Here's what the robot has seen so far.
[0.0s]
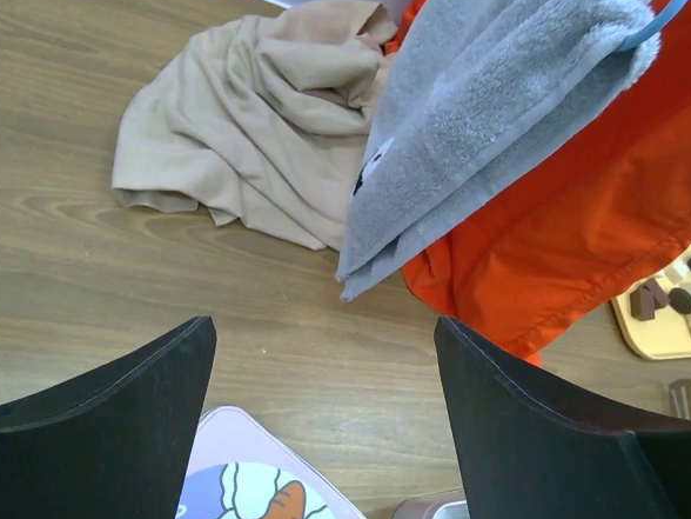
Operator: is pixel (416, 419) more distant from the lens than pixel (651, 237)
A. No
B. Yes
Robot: B
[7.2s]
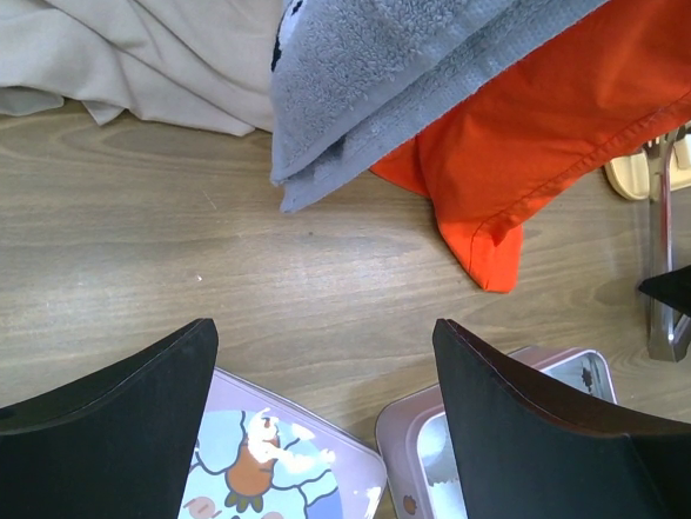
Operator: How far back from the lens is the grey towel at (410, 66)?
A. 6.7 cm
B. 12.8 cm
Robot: B
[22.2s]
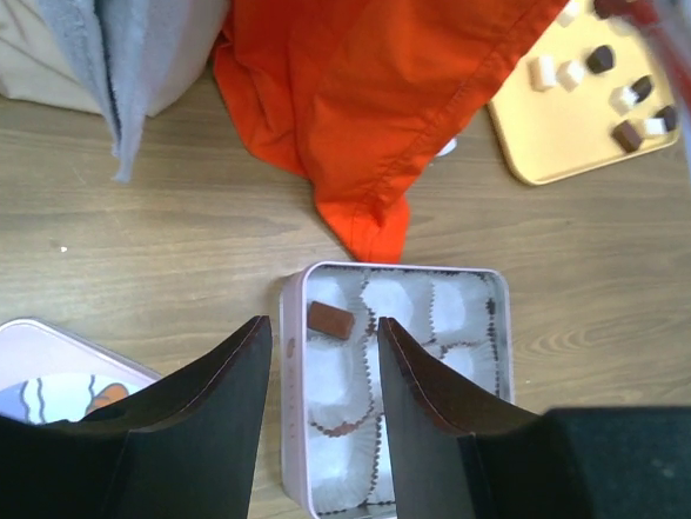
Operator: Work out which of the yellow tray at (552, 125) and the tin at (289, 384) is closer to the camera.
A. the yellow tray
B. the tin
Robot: B
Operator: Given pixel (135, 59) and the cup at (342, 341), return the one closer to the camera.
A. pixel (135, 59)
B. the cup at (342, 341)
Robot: A
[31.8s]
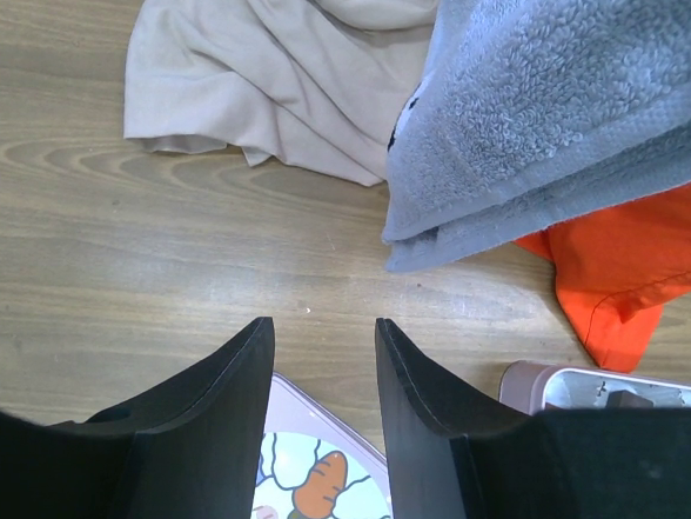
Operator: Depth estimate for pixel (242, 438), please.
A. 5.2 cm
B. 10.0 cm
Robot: B
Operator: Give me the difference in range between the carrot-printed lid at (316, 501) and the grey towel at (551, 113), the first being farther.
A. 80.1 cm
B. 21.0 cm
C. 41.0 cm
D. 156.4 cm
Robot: B
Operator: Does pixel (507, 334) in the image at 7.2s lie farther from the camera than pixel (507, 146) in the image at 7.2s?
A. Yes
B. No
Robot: A
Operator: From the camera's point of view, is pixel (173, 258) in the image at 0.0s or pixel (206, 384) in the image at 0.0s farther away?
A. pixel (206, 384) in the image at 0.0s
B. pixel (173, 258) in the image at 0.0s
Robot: B
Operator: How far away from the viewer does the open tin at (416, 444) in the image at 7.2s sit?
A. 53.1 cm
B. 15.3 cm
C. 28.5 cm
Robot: C
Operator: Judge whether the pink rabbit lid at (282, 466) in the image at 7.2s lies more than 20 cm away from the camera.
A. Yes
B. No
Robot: A
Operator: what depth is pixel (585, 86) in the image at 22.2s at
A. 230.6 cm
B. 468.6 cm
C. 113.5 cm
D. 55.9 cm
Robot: D
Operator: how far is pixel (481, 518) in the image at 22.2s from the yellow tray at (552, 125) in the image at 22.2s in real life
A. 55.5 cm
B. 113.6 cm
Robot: A
